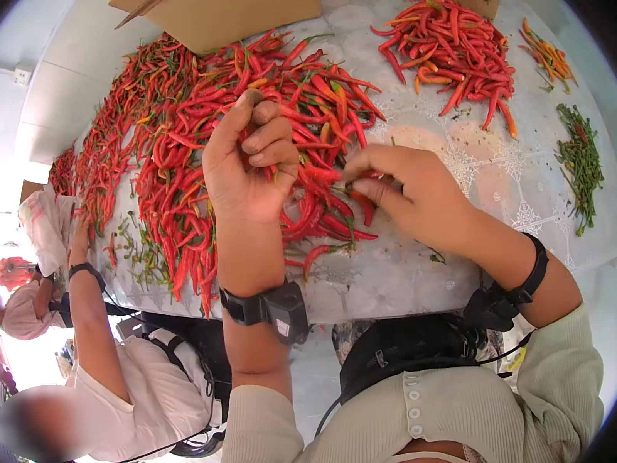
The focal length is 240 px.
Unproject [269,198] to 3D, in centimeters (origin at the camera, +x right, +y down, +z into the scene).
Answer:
(-3.2, -2.8, 19.6)

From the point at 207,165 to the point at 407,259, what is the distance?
220mm

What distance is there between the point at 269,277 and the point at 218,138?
13.3 centimetres

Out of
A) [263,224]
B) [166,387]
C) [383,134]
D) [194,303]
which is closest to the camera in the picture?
[263,224]

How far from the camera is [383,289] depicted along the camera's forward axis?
252 mm

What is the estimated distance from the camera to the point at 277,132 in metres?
0.17

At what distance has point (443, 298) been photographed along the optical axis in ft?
0.76

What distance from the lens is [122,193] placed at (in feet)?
1.37

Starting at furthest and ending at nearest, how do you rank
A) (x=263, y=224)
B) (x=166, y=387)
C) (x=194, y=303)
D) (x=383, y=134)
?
(x=166, y=387)
(x=194, y=303)
(x=383, y=134)
(x=263, y=224)

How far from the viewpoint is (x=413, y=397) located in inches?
7.28

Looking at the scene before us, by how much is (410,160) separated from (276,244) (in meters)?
0.14

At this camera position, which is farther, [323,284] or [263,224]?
[323,284]

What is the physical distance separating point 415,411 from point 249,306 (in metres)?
0.20

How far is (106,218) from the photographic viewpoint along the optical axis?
1.405 feet

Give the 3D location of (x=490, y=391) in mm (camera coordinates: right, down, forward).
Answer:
(188, 156, 141)

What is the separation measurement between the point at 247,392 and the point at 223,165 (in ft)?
0.80

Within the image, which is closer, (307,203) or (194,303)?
(307,203)

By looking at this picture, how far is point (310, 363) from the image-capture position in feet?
3.44

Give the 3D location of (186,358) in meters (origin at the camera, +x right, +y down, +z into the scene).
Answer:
(-0.326, 0.346, 0.513)

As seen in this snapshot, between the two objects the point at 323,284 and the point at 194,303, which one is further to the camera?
the point at 194,303

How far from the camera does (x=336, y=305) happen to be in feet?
0.87

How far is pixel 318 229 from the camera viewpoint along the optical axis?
10.30 inches

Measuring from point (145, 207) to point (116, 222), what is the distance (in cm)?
18.2
